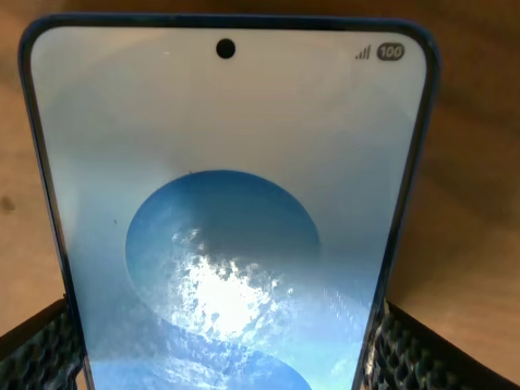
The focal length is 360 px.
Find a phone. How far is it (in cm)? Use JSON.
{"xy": [229, 125], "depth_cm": 6.6}
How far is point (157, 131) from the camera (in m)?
0.066
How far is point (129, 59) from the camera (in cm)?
6.2
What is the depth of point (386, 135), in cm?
6.5
